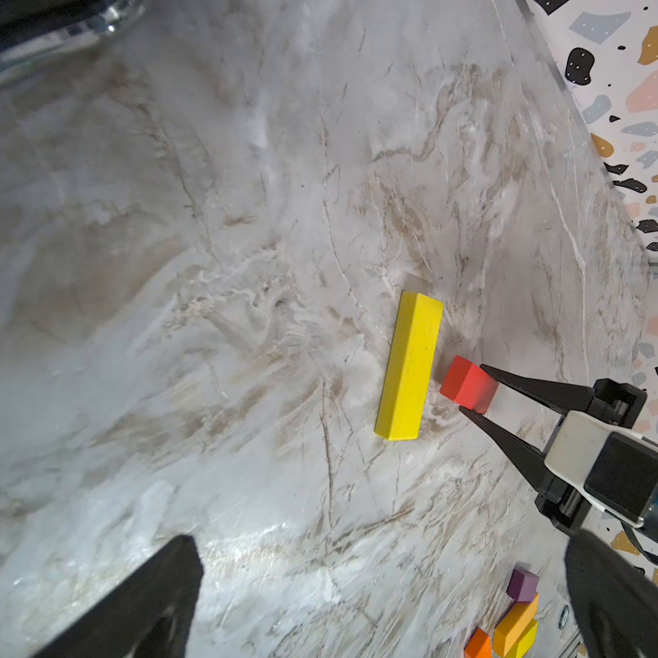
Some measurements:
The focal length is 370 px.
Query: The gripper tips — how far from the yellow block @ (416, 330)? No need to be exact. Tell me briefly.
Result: Estimated at 0.15 m.
